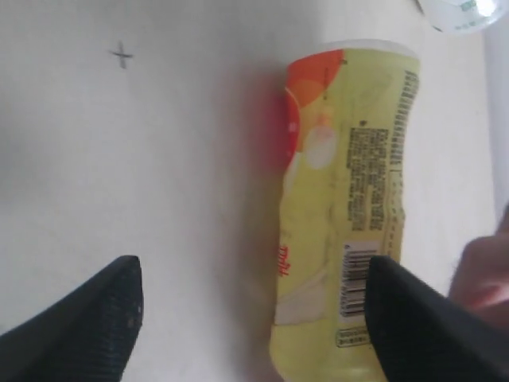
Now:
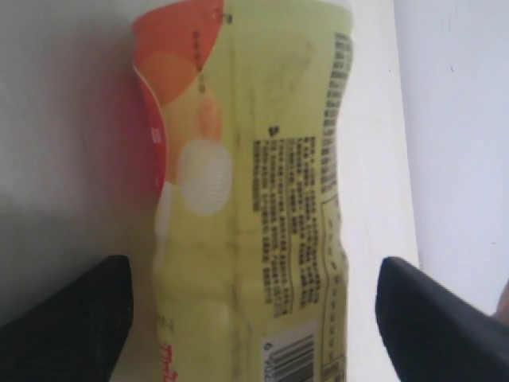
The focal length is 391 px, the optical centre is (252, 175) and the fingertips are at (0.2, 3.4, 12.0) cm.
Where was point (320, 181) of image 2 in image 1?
[389, 157]
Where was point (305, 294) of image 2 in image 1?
[373, 221]
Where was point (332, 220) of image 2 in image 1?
[396, 183]
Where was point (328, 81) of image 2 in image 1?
[399, 98]
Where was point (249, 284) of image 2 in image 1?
[339, 209]
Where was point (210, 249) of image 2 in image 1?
[318, 187]
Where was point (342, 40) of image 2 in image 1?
[410, 75]
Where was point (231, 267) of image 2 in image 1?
[330, 197]
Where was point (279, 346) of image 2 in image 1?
[354, 249]
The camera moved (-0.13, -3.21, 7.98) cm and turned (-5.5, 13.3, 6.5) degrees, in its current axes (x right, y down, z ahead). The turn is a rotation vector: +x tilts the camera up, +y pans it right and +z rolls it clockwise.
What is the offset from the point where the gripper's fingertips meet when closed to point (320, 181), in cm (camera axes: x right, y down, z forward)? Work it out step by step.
In image 1: (389, 157)
Lens distortion: small
With the camera's turn undone = (389, 157) rotated by (5.5, -13.3, -6.5) degrees = (289, 111)
Shift in y = 111 − 181 = -70 px
Pixels from centre = 111 − 175 = -64 px
Depth = (focal length × move down − pixels from centre × move ahead) ÷ shift = (391 × (-3.21) − (-64) × 7.98) ÷ (-70) = (-1255.11 − (-510.72)) ÷ (-70) = -744.39 ÷ (-70) = 10.6 cm
Right of the camera = (x − centre x) × depth ÷ focal length = (320 − 252) × 10.6 ÷ 391 = 1.8 cm
Down from the camera = (y − centre y) × depth ÷ focal length = (181 − 175) × 10.6 ÷ 391 = 0.2 cm
Offset = (right, down, depth) − fingertips = (1.8, 0.2, 10.6) − (0.2, 3.4, 12.0) = (1.6, -3.2, -1.4) cm
Between the fingers? no
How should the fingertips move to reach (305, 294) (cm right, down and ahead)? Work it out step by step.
In image 1: (373, 221)
Lens distortion: small
With the camera's turn undone = (373, 221) rotated by (5.5, -13.3, -6.5) degrees = (280, 174)
Shift in y = 174 − 294 = -120 px
Pixels from centre = 174 − 175 = -1 px
Depth = (focal length × move down − pixels from centre × move ahead) ÷ shift = (391 × (-3.21) − (-1) × 7.98) ÷ (-120) = (-1255.11 − (-7.98)) ÷ (-120) = -1247.13 ÷ (-120) = 10.4 cm
Right of the camera = (x − centre x) × depth ÷ focal length = (305 − 252) × 10.4 ÷ 391 = 1.4 cm
Down from the camera = (y − centre y) × depth ÷ focal length = (294 − 175) × 10.4 ÷ 391 = 3.2 cm
Offset = (right, down, depth) − fingertips = (1.4, 3.2, 10.4) − (0.2, 3.4, 12.0) = (1.2, -0.2, -1.6) cm
Between the fingers? yes
